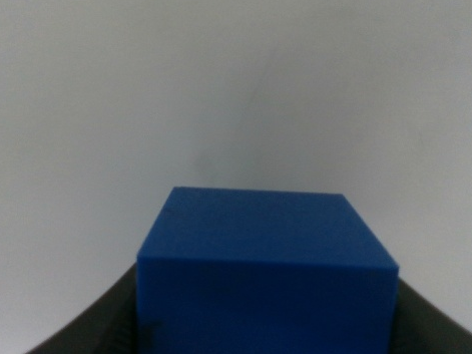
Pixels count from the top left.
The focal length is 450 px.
### Let me know the depth of the blue cube @ (267, 267).
10 centimetres

### Please report the up or down distance, in the wrist camera image, between the gripper's pointing line and the blue cube @ (267, 267).
2 centimetres up

